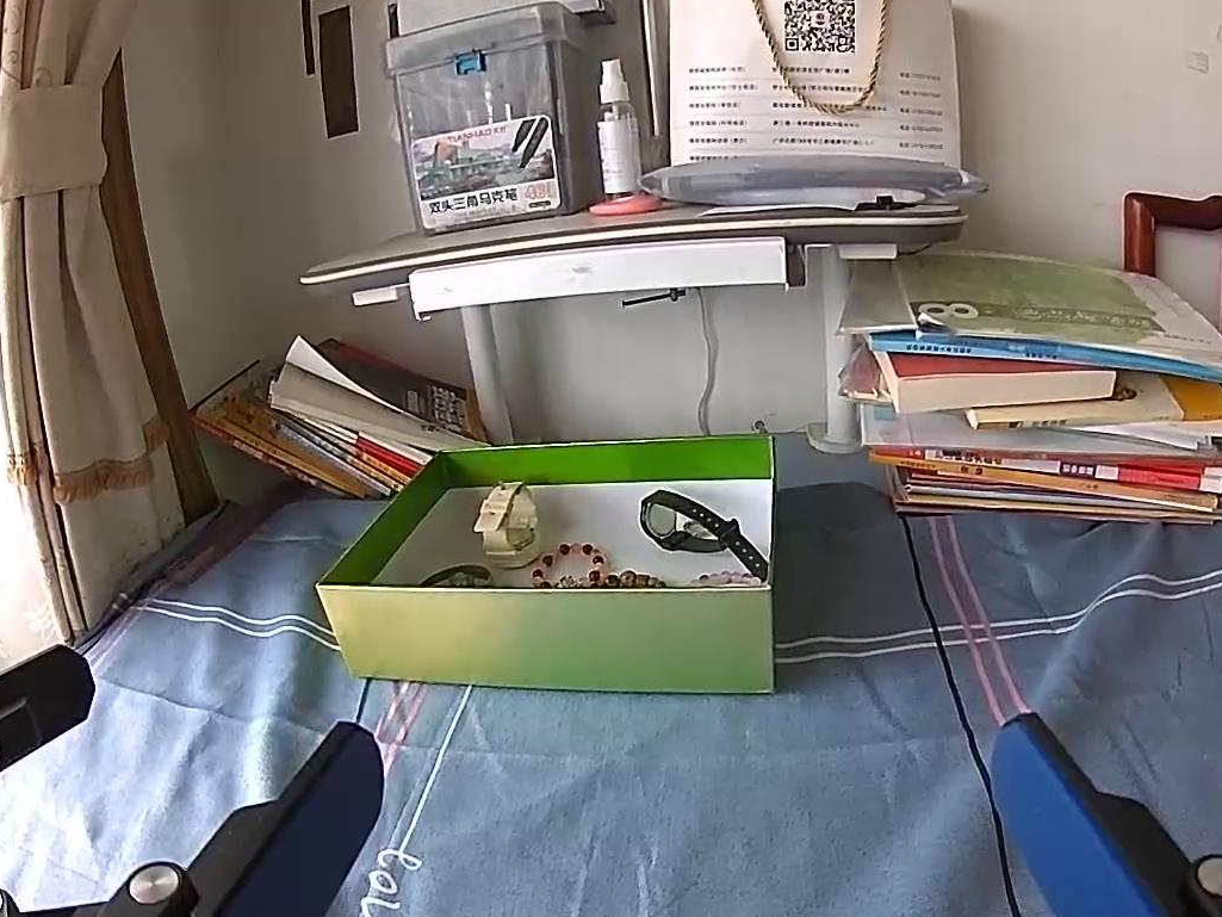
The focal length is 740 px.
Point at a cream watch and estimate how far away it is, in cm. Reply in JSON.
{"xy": [504, 521], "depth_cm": 51.8}
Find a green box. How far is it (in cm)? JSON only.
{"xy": [559, 631], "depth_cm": 39.9}
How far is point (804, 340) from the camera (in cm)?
72.8
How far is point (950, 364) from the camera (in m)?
0.49
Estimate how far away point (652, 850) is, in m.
0.32
